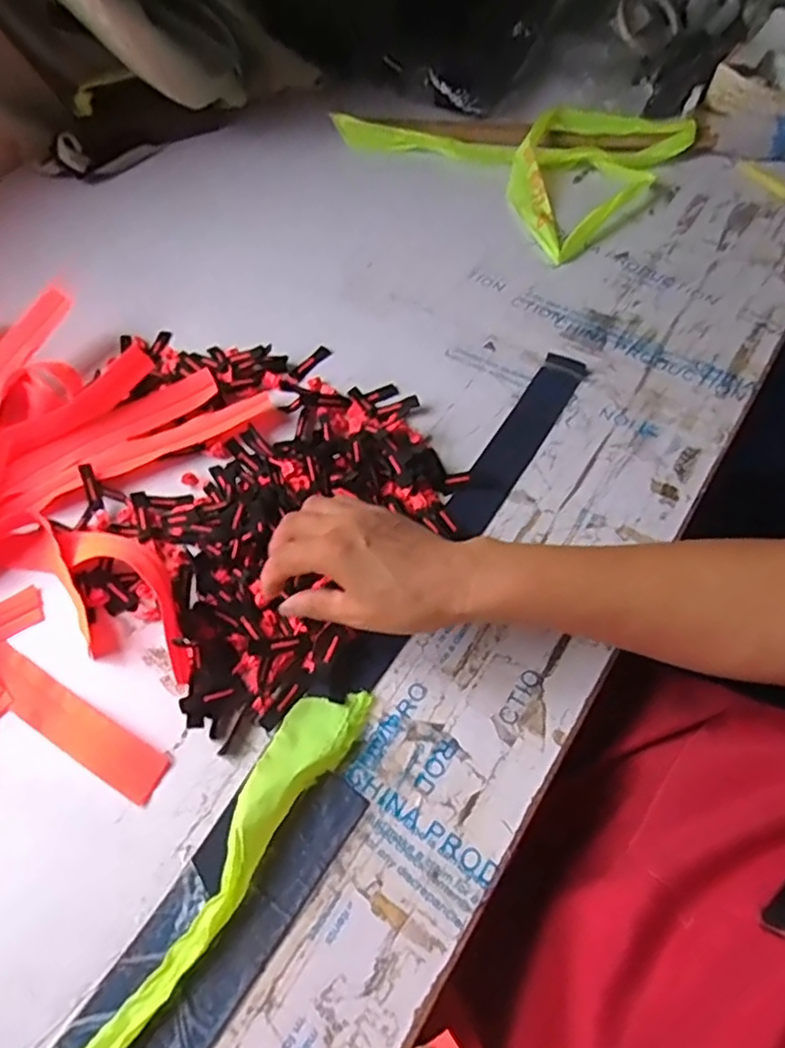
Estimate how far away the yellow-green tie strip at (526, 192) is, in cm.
74.7
